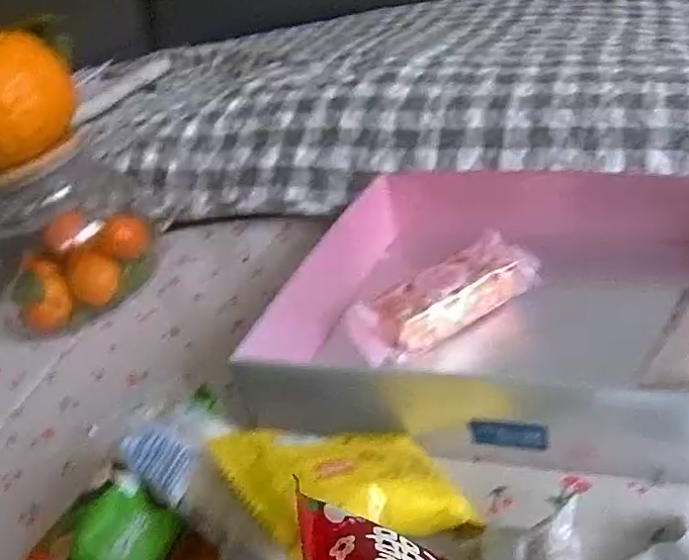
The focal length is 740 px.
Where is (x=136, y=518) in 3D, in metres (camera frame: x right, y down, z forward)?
(-0.083, 0.090, 0.270)

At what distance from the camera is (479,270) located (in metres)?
0.373

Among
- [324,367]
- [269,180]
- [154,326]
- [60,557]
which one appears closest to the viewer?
[60,557]

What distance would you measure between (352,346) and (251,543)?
0.159m

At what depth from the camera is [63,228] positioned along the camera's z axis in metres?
0.507

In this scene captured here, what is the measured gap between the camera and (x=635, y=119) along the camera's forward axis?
440 millimetres

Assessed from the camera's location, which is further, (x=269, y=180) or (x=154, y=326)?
(x=269, y=180)

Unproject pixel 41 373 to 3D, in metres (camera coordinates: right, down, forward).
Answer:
(-0.209, 0.056, 0.477)

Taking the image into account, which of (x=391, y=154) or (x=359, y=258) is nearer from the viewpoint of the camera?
(x=359, y=258)

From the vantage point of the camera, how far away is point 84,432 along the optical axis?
39.9cm

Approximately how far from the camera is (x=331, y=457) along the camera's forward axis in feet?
0.827

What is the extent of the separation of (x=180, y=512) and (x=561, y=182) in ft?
0.941

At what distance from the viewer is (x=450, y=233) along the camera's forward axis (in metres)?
0.467

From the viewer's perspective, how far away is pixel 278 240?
0.520 meters

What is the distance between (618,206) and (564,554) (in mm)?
257

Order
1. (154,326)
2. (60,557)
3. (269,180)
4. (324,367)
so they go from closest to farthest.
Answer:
(60,557) → (324,367) → (154,326) → (269,180)

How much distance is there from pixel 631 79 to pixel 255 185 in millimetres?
275

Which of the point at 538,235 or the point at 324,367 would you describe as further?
the point at 538,235

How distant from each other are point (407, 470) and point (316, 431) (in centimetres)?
7.5

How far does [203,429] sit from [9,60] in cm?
32.7

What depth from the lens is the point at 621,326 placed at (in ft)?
1.156

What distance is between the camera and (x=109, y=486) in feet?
0.894

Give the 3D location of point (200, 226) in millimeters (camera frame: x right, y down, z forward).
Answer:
(-114, -45, 580)
